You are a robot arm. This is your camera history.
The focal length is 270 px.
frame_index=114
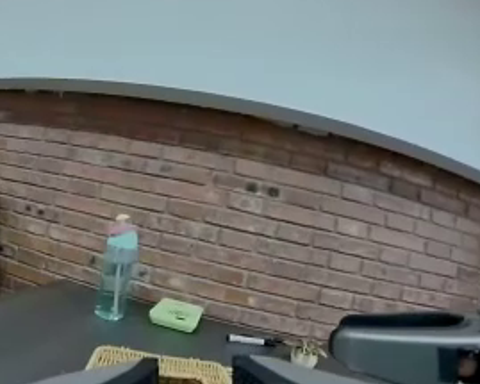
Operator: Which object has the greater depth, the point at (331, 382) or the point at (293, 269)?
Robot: The point at (293, 269).
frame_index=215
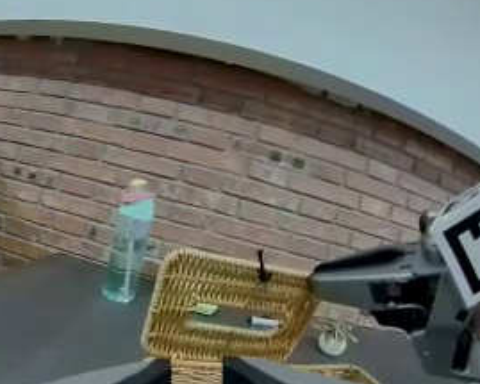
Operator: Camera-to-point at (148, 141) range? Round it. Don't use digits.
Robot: Seventy-eight centimetres.
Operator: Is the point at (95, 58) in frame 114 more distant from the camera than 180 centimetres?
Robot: No.
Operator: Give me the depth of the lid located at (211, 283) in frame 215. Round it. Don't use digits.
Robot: Twenty-four centimetres.
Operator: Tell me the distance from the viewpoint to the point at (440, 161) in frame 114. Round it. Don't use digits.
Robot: Eighty-four centimetres.
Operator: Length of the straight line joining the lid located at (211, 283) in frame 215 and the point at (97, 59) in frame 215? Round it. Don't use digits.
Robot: Eighty-six centimetres.
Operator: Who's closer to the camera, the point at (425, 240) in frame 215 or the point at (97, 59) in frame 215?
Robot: The point at (425, 240) in frame 215.
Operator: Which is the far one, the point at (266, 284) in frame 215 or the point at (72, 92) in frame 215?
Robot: The point at (72, 92) in frame 215.
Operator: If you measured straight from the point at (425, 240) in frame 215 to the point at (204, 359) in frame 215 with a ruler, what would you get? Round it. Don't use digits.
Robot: Twenty-five centimetres.
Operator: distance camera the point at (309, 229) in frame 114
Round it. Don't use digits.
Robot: Eighty-eight centimetres.
